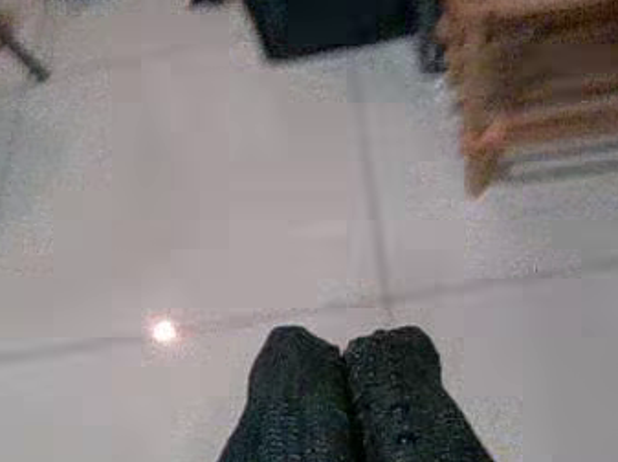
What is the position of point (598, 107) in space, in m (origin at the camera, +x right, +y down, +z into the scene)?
(0.324, -0.137, 0.852)

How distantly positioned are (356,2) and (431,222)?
0.33 metres

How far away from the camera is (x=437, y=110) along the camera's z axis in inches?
38.08

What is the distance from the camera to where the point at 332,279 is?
0.86 m

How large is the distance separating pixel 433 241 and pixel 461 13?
0.27m

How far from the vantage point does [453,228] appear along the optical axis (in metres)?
0.87

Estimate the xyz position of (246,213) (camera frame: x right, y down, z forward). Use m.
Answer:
(-0.080, -0.021, 0.939)

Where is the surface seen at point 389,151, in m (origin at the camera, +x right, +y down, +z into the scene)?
(0.101, -0.099, 0.948)

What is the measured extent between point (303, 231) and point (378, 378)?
828mm

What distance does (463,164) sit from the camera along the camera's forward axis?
91.5cm

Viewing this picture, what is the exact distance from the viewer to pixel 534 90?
90.6 cm

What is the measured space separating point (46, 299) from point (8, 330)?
6.1 cm

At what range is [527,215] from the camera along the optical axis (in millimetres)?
862

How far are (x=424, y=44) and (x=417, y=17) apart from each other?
36 millimetres

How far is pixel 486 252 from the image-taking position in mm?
845

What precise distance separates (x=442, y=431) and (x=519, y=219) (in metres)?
0.82

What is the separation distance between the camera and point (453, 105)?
38.06 inches

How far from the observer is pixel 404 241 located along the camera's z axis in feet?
2.86
